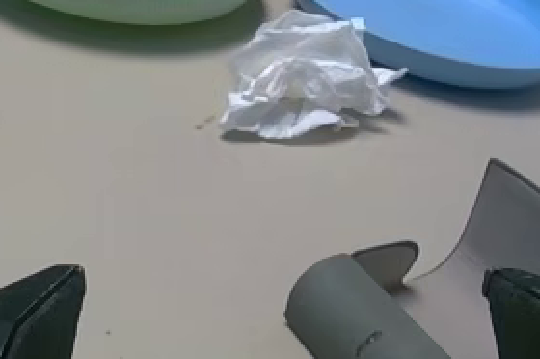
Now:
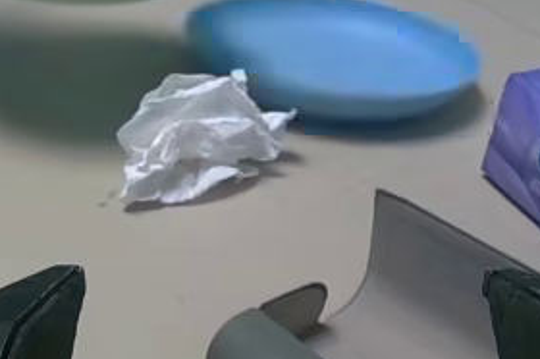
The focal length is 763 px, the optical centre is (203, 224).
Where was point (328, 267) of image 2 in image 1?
[424, 226]
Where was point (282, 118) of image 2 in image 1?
[390, 76]
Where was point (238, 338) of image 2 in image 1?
[325, 281]
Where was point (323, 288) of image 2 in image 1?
[415, 248]
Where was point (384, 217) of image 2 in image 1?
[491, 188]
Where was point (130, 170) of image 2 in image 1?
[234, 97]
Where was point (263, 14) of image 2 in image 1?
out of view
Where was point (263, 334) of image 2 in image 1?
[351, 282]
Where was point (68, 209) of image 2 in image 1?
[165, 126]
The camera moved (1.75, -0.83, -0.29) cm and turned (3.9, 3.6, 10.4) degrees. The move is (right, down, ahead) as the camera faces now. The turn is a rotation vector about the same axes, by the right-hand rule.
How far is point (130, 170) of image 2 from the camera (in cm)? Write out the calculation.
Same point in image 1: (234, 97)
Lens distortion: small
With the camera's turn undone = (234, 97) rotated by (-3.9, -3.6, -10.4) degrees = (168, 150)
Parallax in x = 168 − 130 = 38 px
Pixels from centre = 168 − 203 = -35 px
Depth = (focal length × move right − pixels from centre × move ahead) / parallax = (763 × 1.75 − (-35) × (-0.29)) / 38 = (1335.25 − 10.15) / 38 = 1325.1 / 38 = 34.9 cm
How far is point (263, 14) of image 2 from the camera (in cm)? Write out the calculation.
Same point in image 1: out of view, so can't triangulate
Depth by eye ≈ 56.5 cm
